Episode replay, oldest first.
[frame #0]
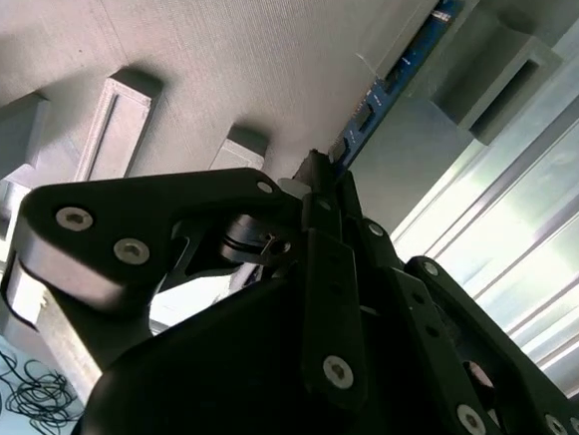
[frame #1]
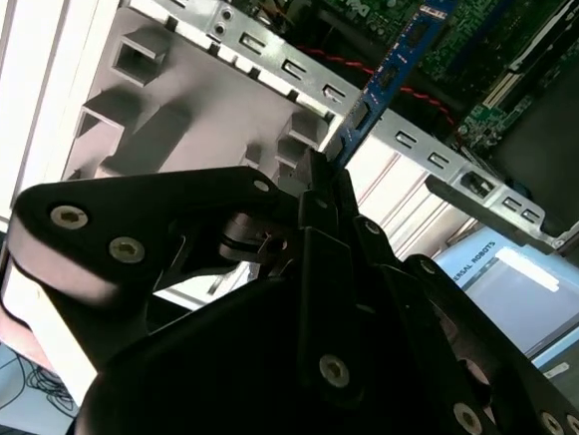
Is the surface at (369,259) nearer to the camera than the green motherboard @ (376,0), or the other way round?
the surface at (369,259)

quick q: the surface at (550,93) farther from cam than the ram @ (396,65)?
yes

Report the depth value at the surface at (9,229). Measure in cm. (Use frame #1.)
7.5 centimeters

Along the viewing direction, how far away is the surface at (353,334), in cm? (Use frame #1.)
7.7 centimeters

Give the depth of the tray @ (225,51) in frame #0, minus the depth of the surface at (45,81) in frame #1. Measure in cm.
-20.9 centimeters

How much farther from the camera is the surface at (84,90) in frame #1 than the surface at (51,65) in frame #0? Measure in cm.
20.8 centimeters

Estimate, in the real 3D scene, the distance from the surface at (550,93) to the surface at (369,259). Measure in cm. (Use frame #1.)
31.6 centimeters

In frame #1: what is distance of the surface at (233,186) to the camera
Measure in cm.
11.0 centimeters

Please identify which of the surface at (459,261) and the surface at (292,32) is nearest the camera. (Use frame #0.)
the surface at (292,32)

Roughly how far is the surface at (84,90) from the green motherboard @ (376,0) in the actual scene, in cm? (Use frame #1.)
26.6 centimeters

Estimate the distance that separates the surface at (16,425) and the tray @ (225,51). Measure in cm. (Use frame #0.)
194.8 centimeters

